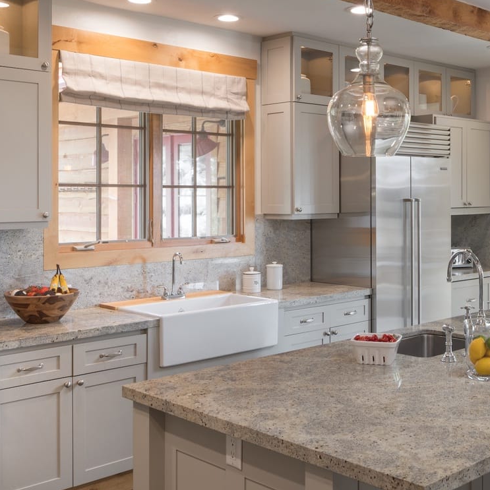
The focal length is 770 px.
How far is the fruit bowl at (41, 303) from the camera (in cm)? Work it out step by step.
Edge pixels: (5, 298), (78, 296)
Actual span: about 36.0 cm
Span in the image = sqrt((78 - 5)^2 + (298 - 296)^2) = 73 px
Distance = focal length * actual span / span in the image = 770 * 36.0 / 73 = 379.7 cm
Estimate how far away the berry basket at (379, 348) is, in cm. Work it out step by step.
Edge pixels: (351, 340), (400, 339)
Actual span: about 19.0 cm
Span in the image = sqrt((400 - 351)^2 + (340 - 339)^2) = 49 px
Distance = focal length * actual span / span in the image = 770 * 19.0 / 49 = 298.6 cm
